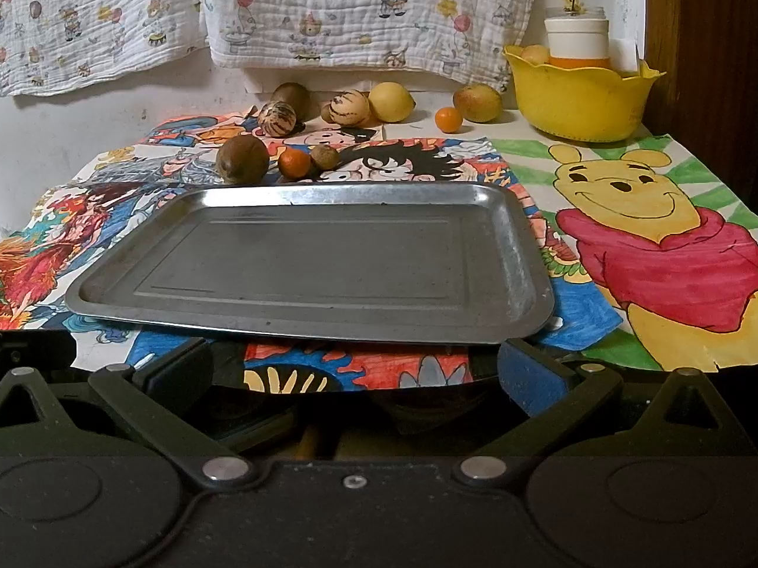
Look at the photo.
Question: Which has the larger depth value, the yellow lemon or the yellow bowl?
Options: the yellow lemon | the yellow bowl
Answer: the yellow lemon

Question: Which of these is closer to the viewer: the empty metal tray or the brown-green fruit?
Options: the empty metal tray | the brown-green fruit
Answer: the empty metal tray

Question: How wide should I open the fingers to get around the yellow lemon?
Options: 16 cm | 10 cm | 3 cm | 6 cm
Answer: 6 cm

